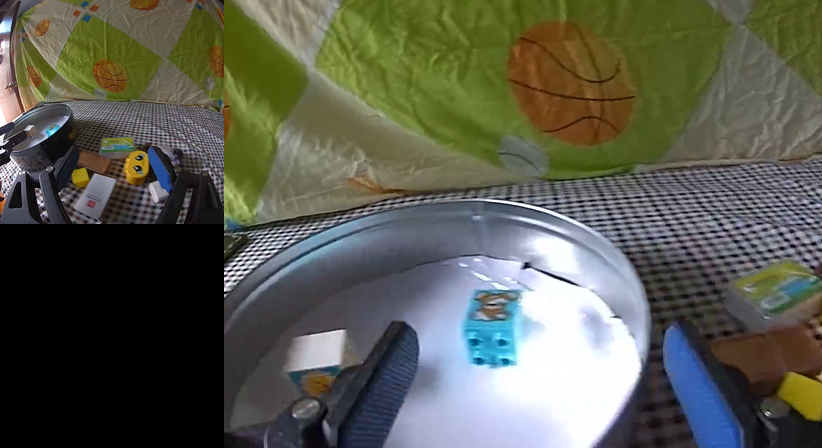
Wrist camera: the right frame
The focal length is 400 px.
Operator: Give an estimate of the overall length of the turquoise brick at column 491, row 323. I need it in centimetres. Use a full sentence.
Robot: The actual length of the turquoise brick at column 491, row 323 is close to 5.3 centimeters.
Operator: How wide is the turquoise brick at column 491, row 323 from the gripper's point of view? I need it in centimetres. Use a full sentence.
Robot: To grasp the turquoise brick at column 491, row 323, the gripper must open about 3.4 centimeters.
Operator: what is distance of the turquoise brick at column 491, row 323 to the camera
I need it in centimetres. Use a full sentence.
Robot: The turquoise brick at column 491, row 323 lies at roughly 22.4 centimeters from the camera.
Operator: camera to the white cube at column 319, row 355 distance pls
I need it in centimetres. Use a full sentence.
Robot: Along the camera's viewing axis, the white cube at column 319, row 355 is 19.9 centimeters out.
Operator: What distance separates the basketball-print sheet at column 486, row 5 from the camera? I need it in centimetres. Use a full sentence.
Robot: From where the picture was taken, the basketball-print sheet at column 486, row 5 is about 39.9 centimeters away.
